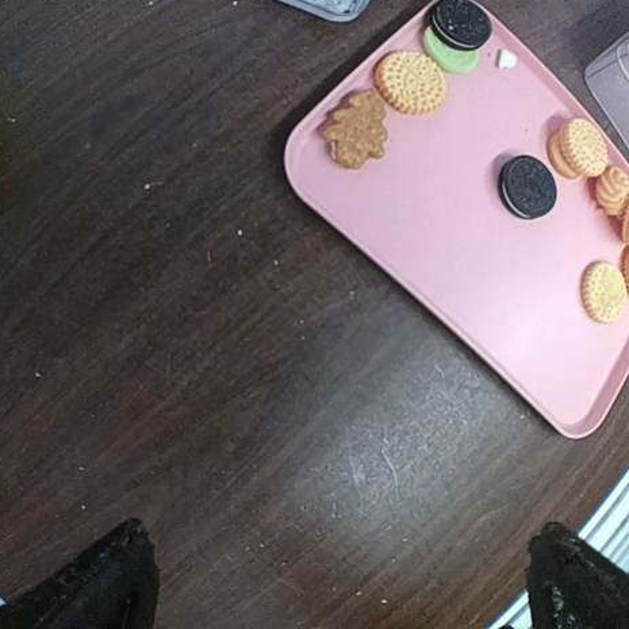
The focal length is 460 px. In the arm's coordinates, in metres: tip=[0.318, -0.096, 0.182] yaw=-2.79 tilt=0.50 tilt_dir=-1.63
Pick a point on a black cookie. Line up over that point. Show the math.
Black cookie: at (529, 190)
Where the gripper would land: (278, 416)
Offset right in the image: about 0.169 m
Offset up in the image: about 0.150 m
Image right, in the arm's axes = (cos(yaw), sin(yaw)) = (cos(-2.79), sin(-2.79)) = (-0.939, -0.344)
Image up, in the arm's axes = (-sin(yaw), cos(yaw)) = (0.344, -0.939)
Move = offset right * image right + offset up * image up = 0.169 * (-0.939, -0.344) + 0.150 * (0.344, -0.939) = (-0.107, -0.199) m
Goal = tip + move = (0.318, -0.096) + (-0.107, -0.199) = (0.211, -0.295) m
Distance to move = sqrt((-0.107)^2 + (-0.199)^2) = 0.226 m
Lined up to begin with (within 0.02 m)? 0.226 >= 0.02, so no
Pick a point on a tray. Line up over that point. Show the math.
Tray: at (498, 276)
Where the gripper would land: (278, 416)
Offset right in the image: about 0.147 m
Offset up in the image: about 0.089 m
Image right, in the arm's axes = (cos(yaw), sin(yaw)) = (cos(-2.79), sin(-2.79)) = (-0.939, -0.344)
Image up, in the arm's axes = (-sin(yaw), cos(yaw)) = (0.344, -0.939)
Move = offset right * image right + offset up * image up = 0.147 * (-0.939, -0.344) + 0.089 * (0.344, -0.939) = (-0.107, -0.134) m
Goal = tip + move = (0.318, -0.096) + (-0.107, -0.134) = (0.211, -0.230) m
Distance to move = sqrt((-0.107)^2 + (-0.134)^2) = 0.171 m
Lined up to begin with (within 0.02 m)? 0.171 >= 0.02, so no
